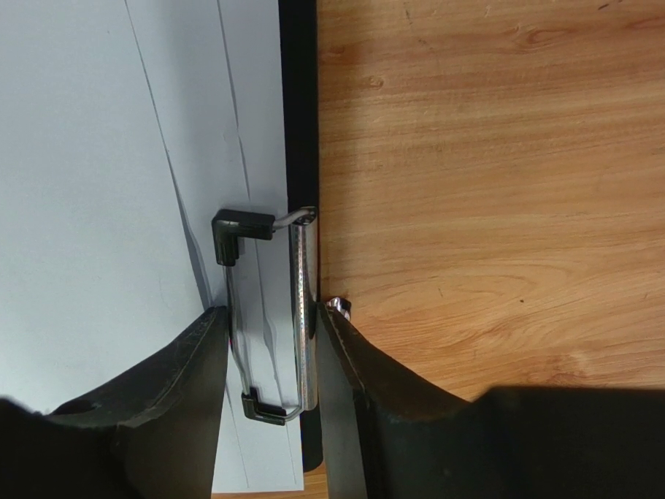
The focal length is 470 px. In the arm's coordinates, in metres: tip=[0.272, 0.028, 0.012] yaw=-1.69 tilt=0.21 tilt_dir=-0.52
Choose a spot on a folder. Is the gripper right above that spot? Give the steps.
Folder: at (298, 109)
Spot straight below the gripper: (267, 315)
Offset right in the image ≈ 0.009 m
Offset up in the image ≈ 0.067 m
Image right, in the arm's axes = (cos(yaw), sin(yaw)) = (cos(-1.69), sin(-1.69)) = (-0.119, -0.993)
Image up, in the arm's axes = (-sin(yaw), cos(yaw)) = (0.993, -0.119)
Move = offset right × image right + offset up × image up = 0.009 × (-0.119, -0.993) + 0.067 × (0.993, -0.119) = (0.065, -0.017) m
New position = tip + move = (0.272, 0.028) + (0.065, -0.017) = (0.337, 0.011) m
Distance to move = √(0.065² + (-0.017)²) = 0.067 m
Lined up (within 0.02 m)? 0.067 ≥ 0.02, so no
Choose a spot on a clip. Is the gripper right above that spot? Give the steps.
Clip: at (306, 284)
Spot straight below the gripper: (267, 315)
Offset right in the image ≈ 0.011 m
Offset up in the image ≈ 0.015 m
Image right, in the arm's axes = (cos(yaw), sin(yaw)) = (cos(-1.69), sin(-1.69)) = (-0.119, -0.993)
Image up, in the arm's axes = (-sin(yaw), cos(yaw)) = (0.993, -0.119)
Move = offset right × image right + offset up × image up = 0.011 × (-0.119, -0.993) + 0.015 × (0.993, -0.119) = (0.014, -0.013) m
New position = tip + move = (0.272, 0.028) + (0.014, -0.013) = (0.286, 0.015) m
Distance to move = √(0.014² + (-0.013)²) = 0.019 m
Lined up (within 0.02 m)? 0.019 < 0.02, so yes
